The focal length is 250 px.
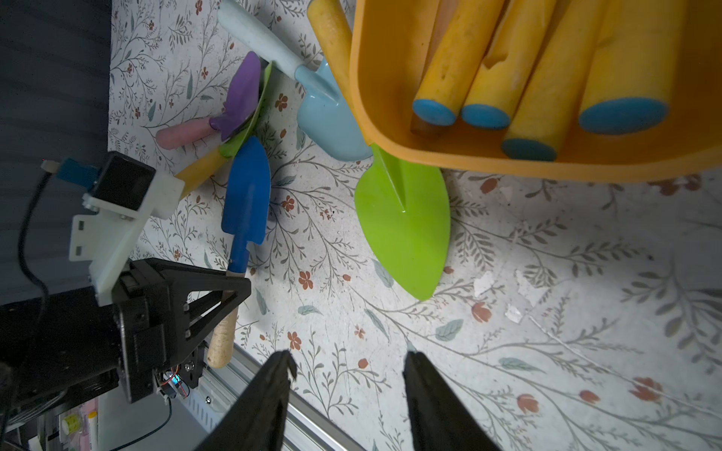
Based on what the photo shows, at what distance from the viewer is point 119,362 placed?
0.557 ft

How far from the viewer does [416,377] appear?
0.082 metres

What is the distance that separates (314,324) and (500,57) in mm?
240

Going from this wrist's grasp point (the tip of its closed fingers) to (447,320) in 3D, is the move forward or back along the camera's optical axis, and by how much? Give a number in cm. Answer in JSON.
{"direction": "forward", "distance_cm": 9.1}

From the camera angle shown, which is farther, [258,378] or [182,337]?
[182,337]

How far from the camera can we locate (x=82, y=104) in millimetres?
475

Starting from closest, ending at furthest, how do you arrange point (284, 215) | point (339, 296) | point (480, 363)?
1. point (480, 363)
2. point (339, 296)
3. point (284, 215)

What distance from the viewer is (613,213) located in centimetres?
13.9

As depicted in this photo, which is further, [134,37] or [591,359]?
[134,37]

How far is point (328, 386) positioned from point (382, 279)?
0.389ft

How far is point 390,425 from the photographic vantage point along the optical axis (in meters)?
0.213

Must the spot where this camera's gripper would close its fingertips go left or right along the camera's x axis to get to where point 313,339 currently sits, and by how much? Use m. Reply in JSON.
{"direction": "left", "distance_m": 0.036}

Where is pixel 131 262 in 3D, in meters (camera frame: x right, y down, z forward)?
(-0.164, 0.029, 0.190)

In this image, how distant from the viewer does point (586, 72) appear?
115mm

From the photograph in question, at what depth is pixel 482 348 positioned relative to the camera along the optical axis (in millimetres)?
175

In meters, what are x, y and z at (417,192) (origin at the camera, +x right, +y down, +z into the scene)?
(0.051, -0.020, 0.190)

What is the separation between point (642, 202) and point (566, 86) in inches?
2.93

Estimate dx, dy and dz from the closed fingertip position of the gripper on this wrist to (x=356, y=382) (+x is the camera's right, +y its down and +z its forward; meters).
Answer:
(0.006, 0.085, 0.133)

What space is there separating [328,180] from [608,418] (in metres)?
0.236

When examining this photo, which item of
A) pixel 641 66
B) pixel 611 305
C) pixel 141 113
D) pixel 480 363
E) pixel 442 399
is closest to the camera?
pixel 442 399

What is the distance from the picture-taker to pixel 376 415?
0.721 feet

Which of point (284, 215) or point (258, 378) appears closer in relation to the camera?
point (258, 378)

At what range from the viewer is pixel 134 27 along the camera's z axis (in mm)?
424

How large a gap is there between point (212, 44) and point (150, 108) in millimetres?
176

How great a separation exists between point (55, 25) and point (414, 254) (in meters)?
0.684

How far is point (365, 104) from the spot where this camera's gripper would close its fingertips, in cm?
12.0

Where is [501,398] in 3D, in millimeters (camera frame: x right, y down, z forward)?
(102, 112, 170)
